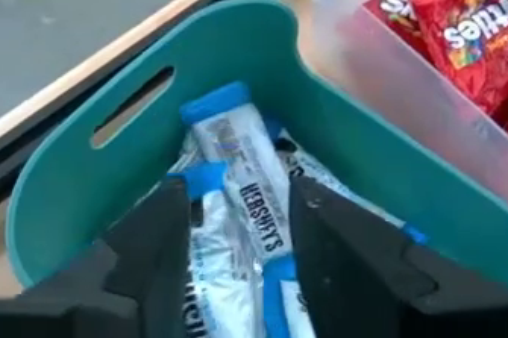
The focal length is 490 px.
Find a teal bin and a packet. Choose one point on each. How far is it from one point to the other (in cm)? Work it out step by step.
Teal bin: pixel (85, 181), depth ~ 19.3 cm
Packet: pixel (223, 118), depth ~ 23.0 cm
Offset in the image plane ~ 6.1 cm
Depth offset = 23.0 - 19.3 = 3.7 cm
Total distance = sqrt(offset in the image plane**2 + depth offset**2) = sqrt(6.1**2 + 3.7**2) = 7.1 cm
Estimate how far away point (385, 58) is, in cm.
21.8
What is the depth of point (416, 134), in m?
0.220
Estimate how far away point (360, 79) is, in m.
0.239
